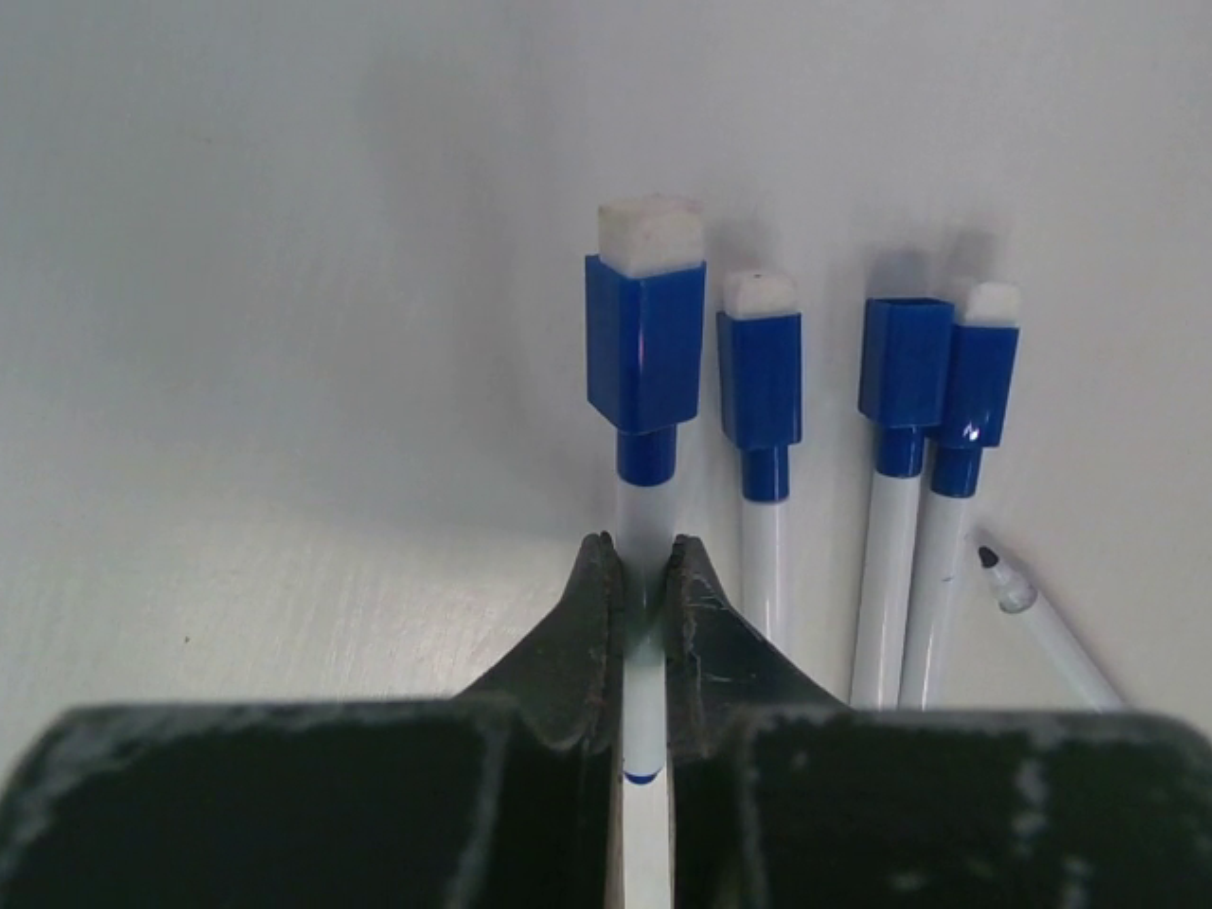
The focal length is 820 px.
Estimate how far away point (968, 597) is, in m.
0.176
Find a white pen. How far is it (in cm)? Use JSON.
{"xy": [1019, 597], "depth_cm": 17.4}
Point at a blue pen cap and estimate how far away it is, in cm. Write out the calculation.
Position in the image: (908, 322)
Edge pixels: (896, 476), (910, 300)
Size in the image = √((910 − 896)² + (476 − 300)²) = 177 px
True size ≈ 3.3 cm
Distance from the camera = focal length × true size / size in the image = 820 × 3.3 / 177 = 15.3 cm
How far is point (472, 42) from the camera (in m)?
0.129
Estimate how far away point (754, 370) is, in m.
0.143
